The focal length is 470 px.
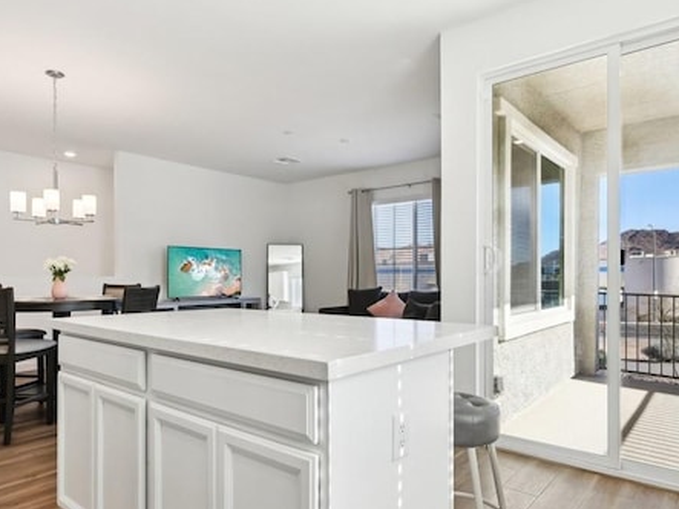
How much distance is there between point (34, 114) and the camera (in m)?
4.24

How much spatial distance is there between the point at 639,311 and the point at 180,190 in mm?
5434

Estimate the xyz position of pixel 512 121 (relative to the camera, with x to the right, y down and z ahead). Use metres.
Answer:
(1.06, -0.81, 2.96)

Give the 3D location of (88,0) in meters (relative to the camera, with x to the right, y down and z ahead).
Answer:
(-1.34, -1.34, 2.59)

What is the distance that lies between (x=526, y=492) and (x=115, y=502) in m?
1.77

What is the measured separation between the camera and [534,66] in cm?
271

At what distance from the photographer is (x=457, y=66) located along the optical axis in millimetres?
2928

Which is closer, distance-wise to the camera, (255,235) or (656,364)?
(656,364)

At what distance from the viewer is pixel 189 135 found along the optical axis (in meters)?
5.08

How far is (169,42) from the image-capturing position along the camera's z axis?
306 cm

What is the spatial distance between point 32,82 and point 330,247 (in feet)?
14.5

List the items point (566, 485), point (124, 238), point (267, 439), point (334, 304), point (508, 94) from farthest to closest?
1. point (334, 304)
2. point (124, 238)
3. point (508, 94)
4. point (566, 485)
5. point (267, 439)

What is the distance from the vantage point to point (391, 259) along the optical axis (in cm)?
666

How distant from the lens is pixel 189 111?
432cm

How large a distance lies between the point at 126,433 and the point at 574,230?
98.8 inches

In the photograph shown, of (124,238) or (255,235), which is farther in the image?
(255,235)

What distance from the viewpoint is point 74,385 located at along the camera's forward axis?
171cm

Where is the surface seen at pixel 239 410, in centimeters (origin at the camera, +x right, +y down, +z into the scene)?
(-23, 37, 109)

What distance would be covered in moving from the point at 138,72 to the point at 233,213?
11.8 feet

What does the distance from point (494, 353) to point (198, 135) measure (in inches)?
150

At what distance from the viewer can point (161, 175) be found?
240 inches

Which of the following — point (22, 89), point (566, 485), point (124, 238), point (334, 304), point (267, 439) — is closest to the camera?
point (267, 439)

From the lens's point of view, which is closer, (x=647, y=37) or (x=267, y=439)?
(x=267, y=439)
